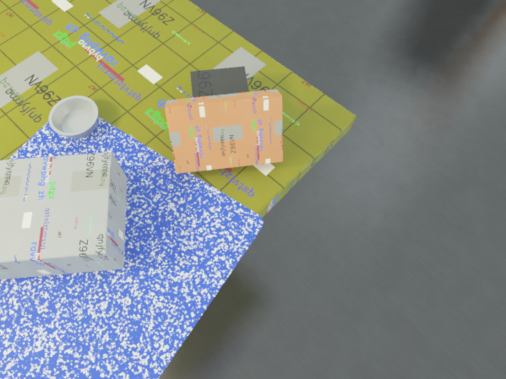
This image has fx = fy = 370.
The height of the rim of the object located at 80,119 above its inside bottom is 1.4 centimeters.
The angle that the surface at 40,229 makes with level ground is 0 deg.
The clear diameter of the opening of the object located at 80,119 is 5.1 centimeters.
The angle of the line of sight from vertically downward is 26 deg.
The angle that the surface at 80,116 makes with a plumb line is 90 deg.
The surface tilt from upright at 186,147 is 35 deg.
